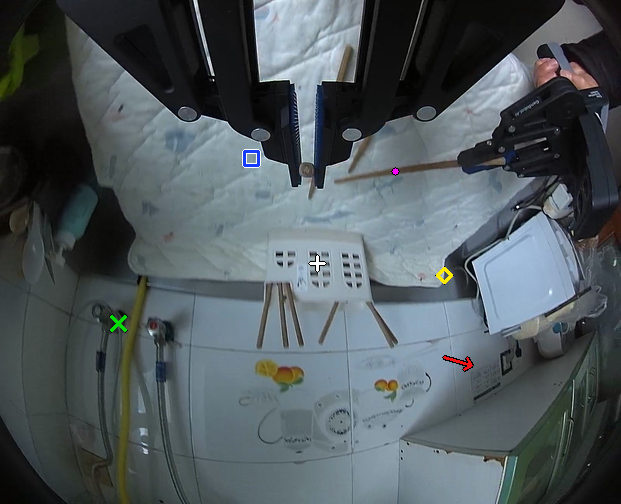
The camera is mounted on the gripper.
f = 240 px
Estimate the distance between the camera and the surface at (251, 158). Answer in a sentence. I'd estimate 11.9 inches.
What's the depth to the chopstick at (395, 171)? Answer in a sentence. Its depth is about 13.0 inches.
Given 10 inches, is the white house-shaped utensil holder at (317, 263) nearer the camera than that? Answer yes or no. No.
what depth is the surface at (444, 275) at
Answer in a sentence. The surface at (444, 275) sits about 25.5 inches away.
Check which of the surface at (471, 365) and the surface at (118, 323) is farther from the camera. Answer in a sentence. It would be the surface at (471, 365).
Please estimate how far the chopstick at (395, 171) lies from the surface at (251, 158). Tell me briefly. Roughly 8.2 inches.
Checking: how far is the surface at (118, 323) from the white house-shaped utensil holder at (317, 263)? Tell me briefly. Just about 16.9 inches.
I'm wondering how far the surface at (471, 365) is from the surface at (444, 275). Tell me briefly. Approximately 12.1 inches.
